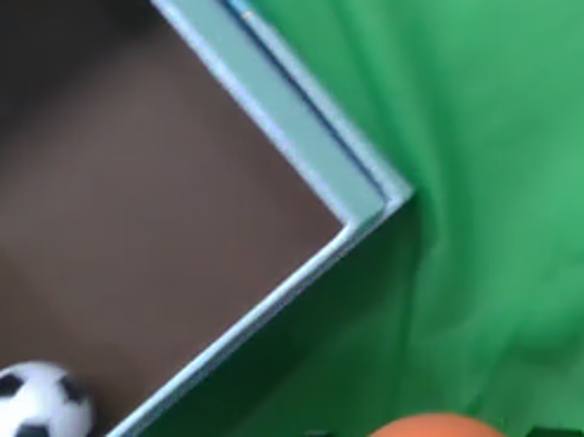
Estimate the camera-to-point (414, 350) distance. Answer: 326 mm.
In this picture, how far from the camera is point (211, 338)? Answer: 339 mm.
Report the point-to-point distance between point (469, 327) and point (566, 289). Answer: 31 mm.
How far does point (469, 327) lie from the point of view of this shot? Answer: 321 mm.
